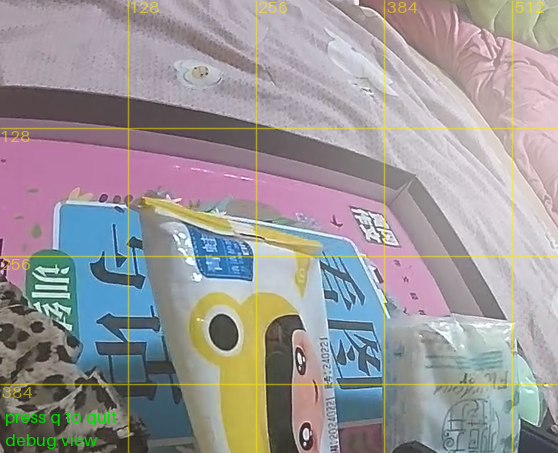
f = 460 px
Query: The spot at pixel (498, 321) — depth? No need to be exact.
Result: About 16 centimetres
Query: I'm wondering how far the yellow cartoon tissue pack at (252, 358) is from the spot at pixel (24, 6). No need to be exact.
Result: About 34 centimetres
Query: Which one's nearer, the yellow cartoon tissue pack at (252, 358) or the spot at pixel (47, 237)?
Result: The yellow cartoon tissue pack at (252, 358)
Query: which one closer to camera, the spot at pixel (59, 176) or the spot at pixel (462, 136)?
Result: The spot at pixel (59, 176)
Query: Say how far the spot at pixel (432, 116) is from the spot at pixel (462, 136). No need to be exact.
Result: About 4 centimetres
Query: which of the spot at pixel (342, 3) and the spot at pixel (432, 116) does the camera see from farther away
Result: The spot at pixel (342, 3)
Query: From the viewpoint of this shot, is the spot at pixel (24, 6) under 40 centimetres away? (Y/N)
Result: Y
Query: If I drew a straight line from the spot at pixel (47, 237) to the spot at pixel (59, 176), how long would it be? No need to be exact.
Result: About 4 centimetres
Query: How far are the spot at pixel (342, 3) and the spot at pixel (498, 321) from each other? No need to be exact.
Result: About 70 centimetres
